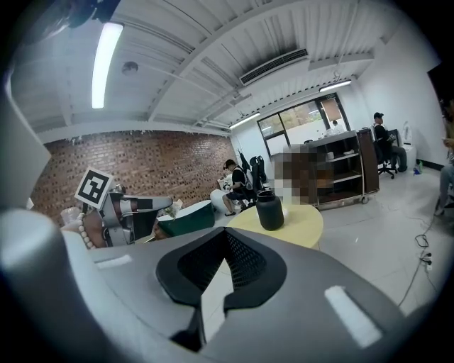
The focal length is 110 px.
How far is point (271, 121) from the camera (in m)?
4.063
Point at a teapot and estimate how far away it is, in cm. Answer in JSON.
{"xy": [269, 210], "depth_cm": 50.4}
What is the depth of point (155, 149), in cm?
207.2
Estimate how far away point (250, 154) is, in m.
4.711
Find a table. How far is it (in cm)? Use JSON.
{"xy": [301, 222], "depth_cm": 47.8}
